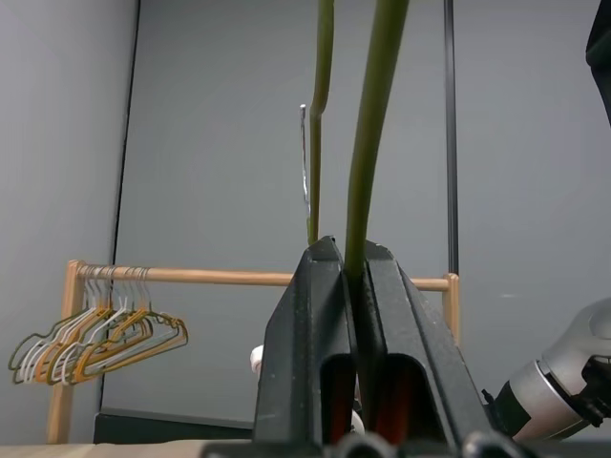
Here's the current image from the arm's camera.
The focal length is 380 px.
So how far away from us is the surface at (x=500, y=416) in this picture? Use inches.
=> About 13.6 inches
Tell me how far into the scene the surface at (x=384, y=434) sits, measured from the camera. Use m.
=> About 0.068 meters
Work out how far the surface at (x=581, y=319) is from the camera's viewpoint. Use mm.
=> About 317 millimeters
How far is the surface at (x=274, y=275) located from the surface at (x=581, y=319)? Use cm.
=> About 52.6 centimeters
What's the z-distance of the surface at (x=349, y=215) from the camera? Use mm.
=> About 76 millimeters
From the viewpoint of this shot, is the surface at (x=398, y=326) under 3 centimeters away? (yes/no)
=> No
